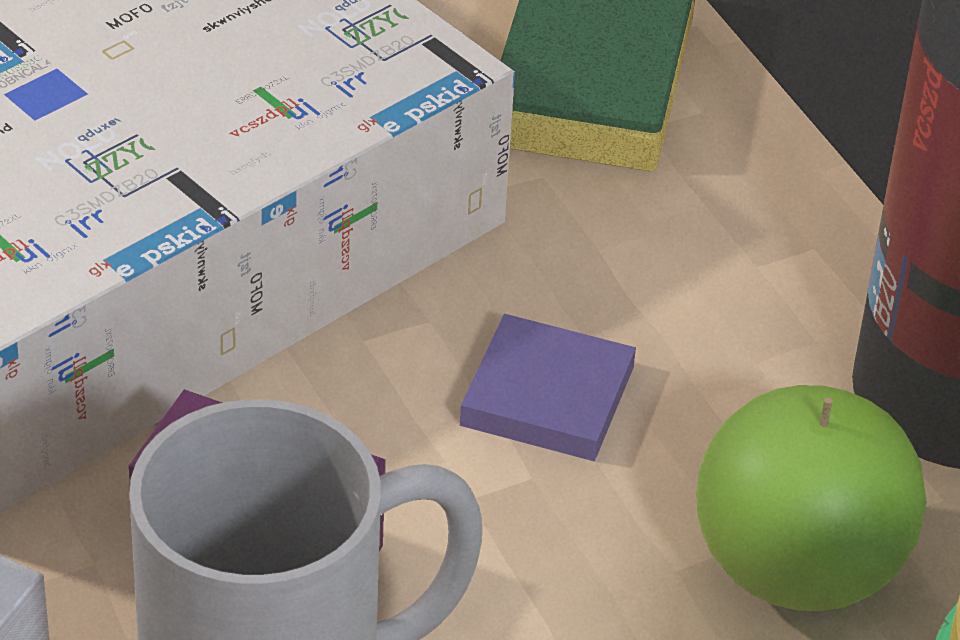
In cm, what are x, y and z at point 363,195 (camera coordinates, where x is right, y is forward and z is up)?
(-3.9, 96.5, 4.1)

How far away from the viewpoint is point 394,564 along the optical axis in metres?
0.917

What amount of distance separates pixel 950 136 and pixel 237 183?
0.229 m

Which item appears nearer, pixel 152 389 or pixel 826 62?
pixel 152 389

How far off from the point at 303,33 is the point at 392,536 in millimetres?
184

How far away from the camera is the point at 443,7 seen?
1123 mm

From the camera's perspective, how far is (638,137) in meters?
1.046

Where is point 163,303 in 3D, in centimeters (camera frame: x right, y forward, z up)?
(-10.0, 92.2, 0.5)

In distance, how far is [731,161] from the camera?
1.065 meters

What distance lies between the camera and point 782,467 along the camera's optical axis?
2.857 ft

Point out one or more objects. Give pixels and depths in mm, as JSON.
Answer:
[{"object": "tile", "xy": [548, 387], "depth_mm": 963}]

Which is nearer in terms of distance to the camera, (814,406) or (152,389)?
(814,406)

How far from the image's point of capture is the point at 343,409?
0.965 meters

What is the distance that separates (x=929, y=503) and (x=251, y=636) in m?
0.266

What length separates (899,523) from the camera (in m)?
0.876

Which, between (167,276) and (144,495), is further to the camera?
(167,276)

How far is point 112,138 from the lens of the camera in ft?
3.120

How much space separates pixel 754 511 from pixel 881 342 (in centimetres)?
10.3
